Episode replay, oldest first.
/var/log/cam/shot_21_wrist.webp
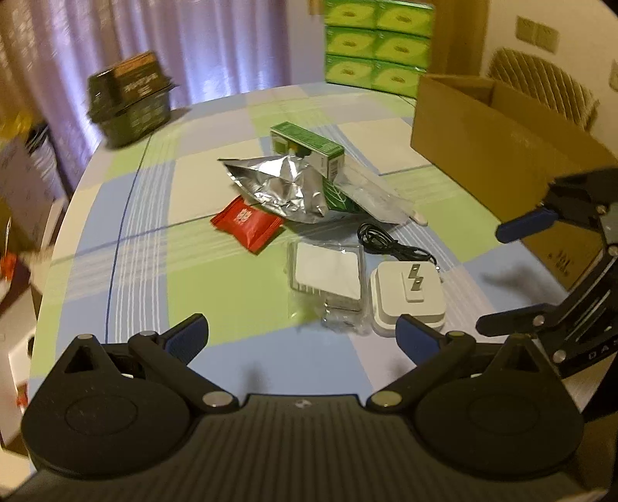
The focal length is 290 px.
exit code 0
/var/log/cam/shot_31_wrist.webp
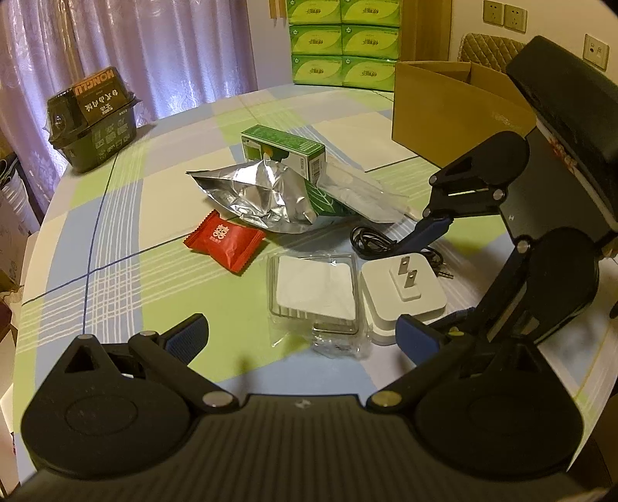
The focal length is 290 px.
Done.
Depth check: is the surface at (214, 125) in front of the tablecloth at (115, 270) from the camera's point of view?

No.

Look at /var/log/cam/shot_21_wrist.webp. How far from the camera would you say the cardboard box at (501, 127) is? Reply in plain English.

About 0.252 m.

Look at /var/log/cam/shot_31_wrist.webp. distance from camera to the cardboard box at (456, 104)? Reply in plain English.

I'd say 0.276 m.

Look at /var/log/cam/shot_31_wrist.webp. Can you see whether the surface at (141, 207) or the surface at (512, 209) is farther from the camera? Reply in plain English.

I'd go with the surface at (141, 207).

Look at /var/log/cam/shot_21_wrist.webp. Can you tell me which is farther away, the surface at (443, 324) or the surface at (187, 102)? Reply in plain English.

The surface at (187, 102) is deeper.

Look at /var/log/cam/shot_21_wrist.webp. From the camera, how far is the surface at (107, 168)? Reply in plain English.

Approximately 0.436 m.

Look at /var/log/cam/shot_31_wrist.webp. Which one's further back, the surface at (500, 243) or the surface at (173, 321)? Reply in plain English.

My answer is the surface at (500, 243).

